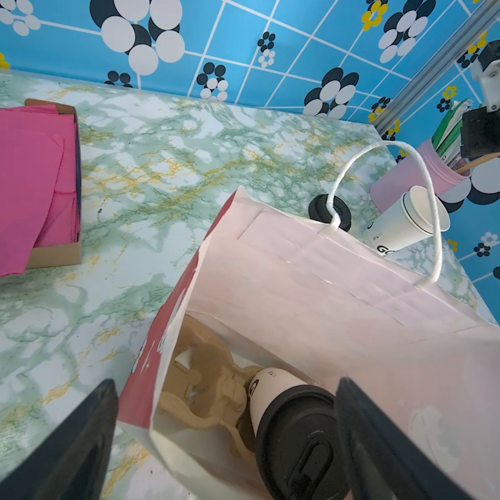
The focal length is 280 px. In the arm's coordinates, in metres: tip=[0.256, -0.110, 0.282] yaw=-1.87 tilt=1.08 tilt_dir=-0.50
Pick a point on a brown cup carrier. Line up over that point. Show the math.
Brown cup carrier: at (204, 390)
Where the gripper would land: (133, 418)
Gap right in the image ≈ 0.072 m
Gap up in the image ≈ 0.025 m
Image right, in the arm's axes = (cos(yaw), sin(yaw)) = (cos(-1.87), sin(-1.87)) = (-0.295, -0.956)
Image up, in the arm's axes = (-sin(yaw), cos(yaw)) = (0.956, -0.295)
Move = gap right × image right + gap up × image up = 0.072 × (-0.295, -0.956) + 0.025 × (0.956, -0.295) = (0.003, -0.076) m
Goal = tip + move = (0.256, -0.110) + (0.003, -0.076) = (0.259, -0.186) m
Length of the move = √(0.003² + (-0.076)²) = 0.076 m
Lined up to begin with (within 0.02 m)? 0.076 ≥ 0.02, so no
